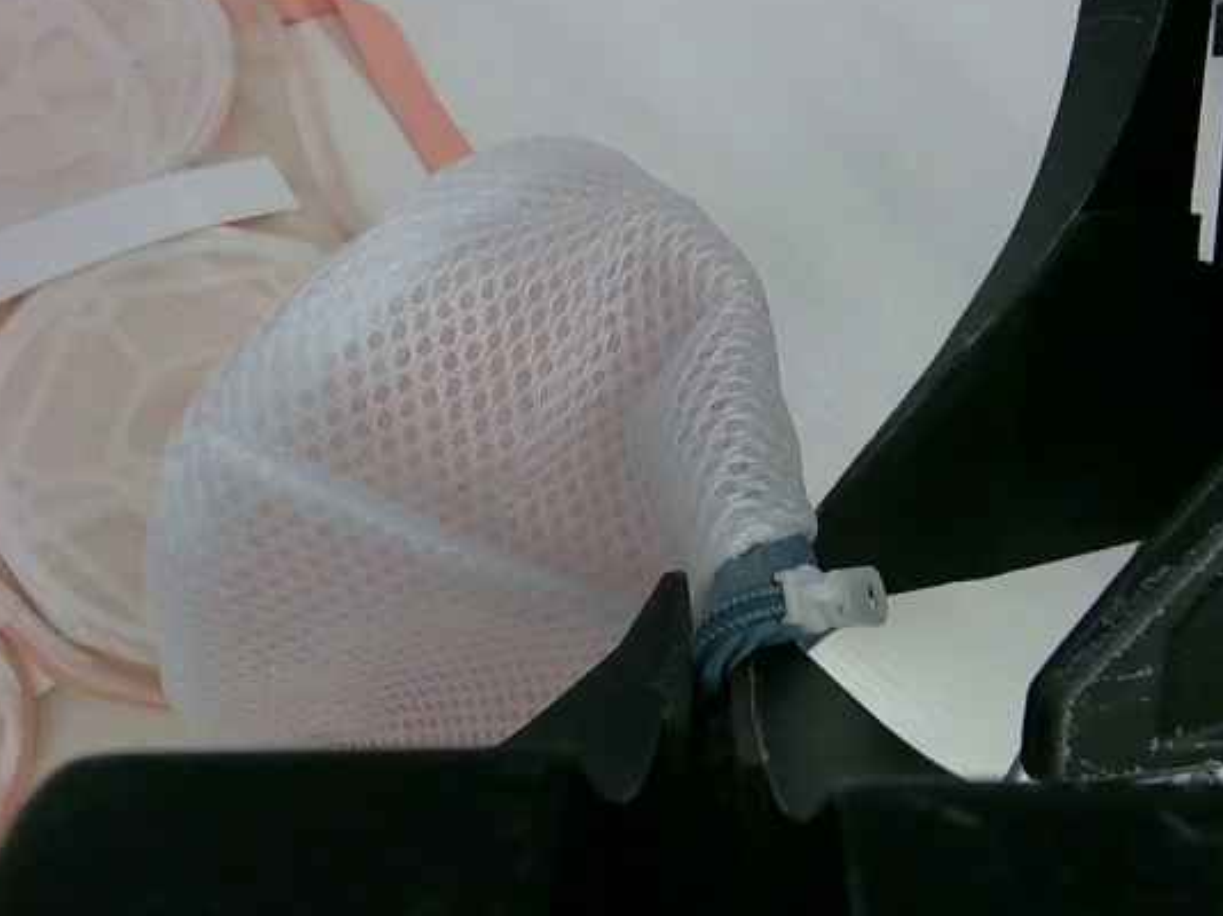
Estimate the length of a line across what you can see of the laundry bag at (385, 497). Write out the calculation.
Physical size ≈ 11.2 cm
Edges: (151, 585), (776, 352)
Size in pixels = sqrt((776 - 151)^2 + (585 - 352)^2) = 667 px
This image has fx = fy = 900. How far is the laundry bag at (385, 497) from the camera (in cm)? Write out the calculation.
Distance from the camera = focal length * physical size / size in pixels = 900 * 11.2 / 667 = 15.1 cm
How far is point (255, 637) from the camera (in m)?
0.156
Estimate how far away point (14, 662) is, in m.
0.270
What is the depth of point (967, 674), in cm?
37.6
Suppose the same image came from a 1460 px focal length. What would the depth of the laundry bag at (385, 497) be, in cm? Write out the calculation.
Distance from the camera = focal length * physical size / size in pixels = 1460 * 11.2 / 667 = 24.5 cm
